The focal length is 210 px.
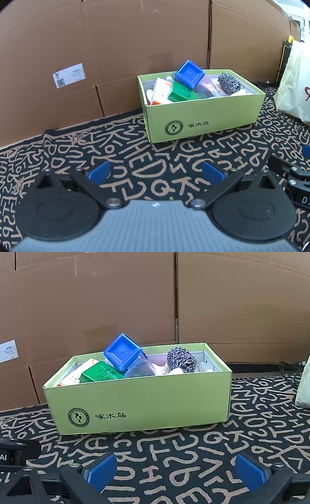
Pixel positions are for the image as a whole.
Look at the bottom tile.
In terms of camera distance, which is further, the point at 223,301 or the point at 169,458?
the point at 223,301

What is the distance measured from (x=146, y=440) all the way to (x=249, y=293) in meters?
0.410

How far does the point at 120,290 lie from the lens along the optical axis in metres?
0.406

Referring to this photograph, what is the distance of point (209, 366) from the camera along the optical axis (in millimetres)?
385

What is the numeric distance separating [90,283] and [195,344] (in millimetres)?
247

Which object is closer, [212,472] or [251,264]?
[212,472]

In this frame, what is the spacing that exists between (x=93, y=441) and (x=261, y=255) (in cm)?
54.2

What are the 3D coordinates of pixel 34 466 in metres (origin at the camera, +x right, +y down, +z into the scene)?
(-0.172, 0.117, 0.249)

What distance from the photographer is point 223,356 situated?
50.0 cm

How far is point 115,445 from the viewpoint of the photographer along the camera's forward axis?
287 millimetres

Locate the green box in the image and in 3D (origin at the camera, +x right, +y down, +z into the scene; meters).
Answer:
[150,400], at (-0.007, 0.032, 0.295)

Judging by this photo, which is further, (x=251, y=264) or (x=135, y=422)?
(x=251, y=264)

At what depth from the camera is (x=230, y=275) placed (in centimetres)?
43.0

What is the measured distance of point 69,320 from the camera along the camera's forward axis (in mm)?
403

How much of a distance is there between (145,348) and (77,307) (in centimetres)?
16.4

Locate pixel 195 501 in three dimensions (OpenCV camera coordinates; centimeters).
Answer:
(4.0, 12.5, 18.9)

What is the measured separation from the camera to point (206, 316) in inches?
18.02

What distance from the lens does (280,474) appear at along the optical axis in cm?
7.0
